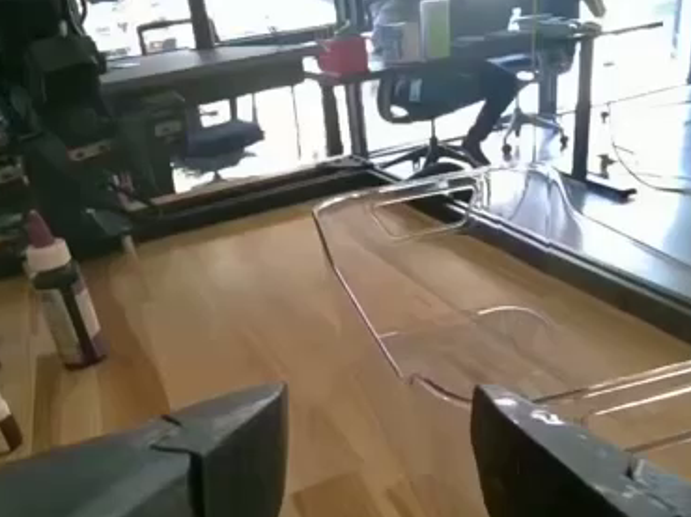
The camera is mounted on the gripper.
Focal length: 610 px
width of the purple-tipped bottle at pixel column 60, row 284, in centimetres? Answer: about 3.2 centimetres
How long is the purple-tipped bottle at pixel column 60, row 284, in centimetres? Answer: about 11.8 centimetres
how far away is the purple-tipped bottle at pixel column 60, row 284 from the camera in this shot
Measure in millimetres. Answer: about 427 millimetres
